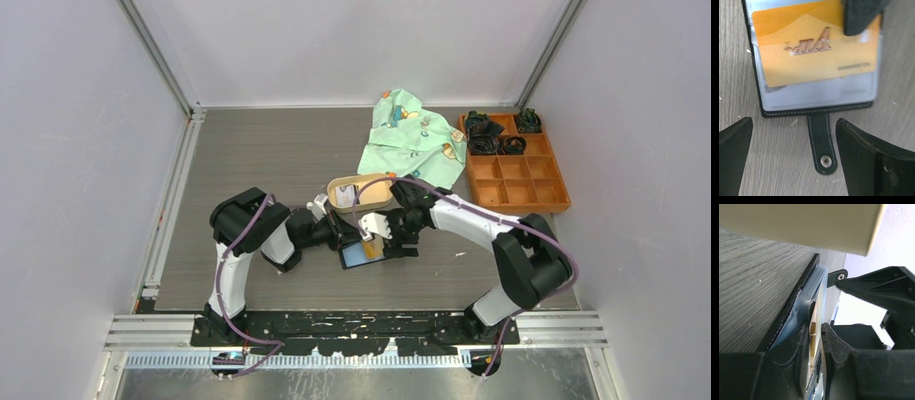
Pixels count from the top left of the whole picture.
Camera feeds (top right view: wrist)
How far do the fingertips need to slide left or right to match up with the orange-gold credit card at pixel (813, 49), in cm?
Answer: Maybe 1.6 cm to the right.
